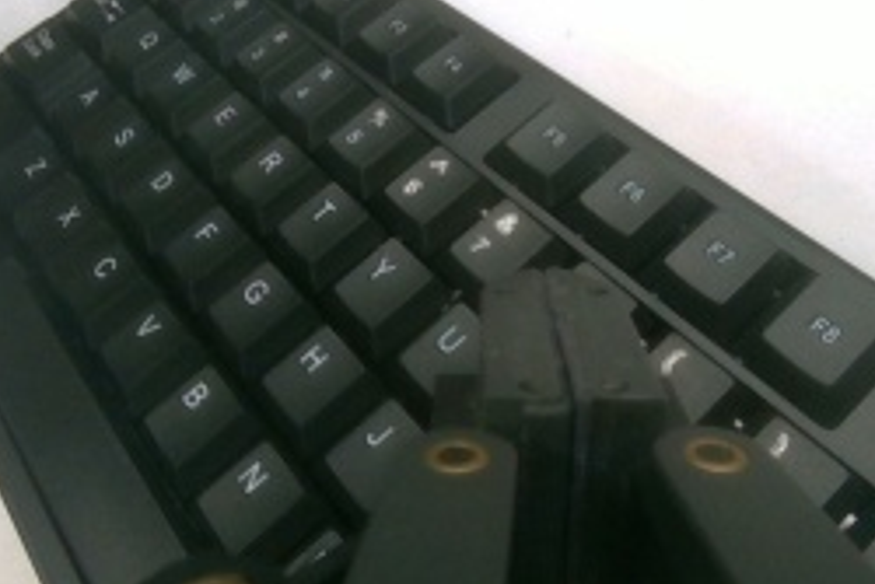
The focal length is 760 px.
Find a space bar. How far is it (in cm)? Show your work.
Pixel: (113, 526)
Edges: (24, 456), (100, 413)
Size in pixels = sqrt((100 - 24)**2 + (456 - 413)**2) = 87 px
Physical size ~ 1.5 cm
Depth = focal length * physical size / size in pixels = 760 * 1.5 / 87 = 13.1 cm
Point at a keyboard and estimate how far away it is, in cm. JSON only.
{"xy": [204, 204], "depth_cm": 15.0}
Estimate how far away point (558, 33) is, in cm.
18.6
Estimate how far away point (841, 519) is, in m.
0.099
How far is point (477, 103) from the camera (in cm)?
15.1
